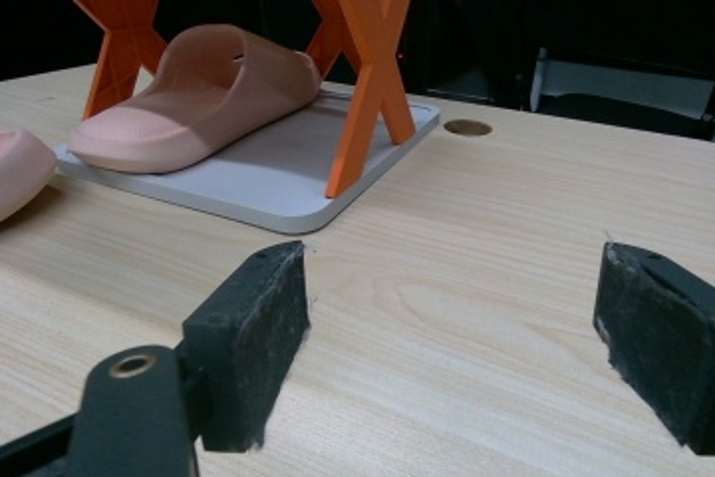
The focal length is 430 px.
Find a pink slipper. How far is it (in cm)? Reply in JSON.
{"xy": [177, 134], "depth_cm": 30.6}
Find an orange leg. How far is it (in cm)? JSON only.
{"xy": [134, 44], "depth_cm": 36.7}
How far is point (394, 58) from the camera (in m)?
0.31
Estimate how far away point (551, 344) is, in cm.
20.1
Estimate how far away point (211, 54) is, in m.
0.39
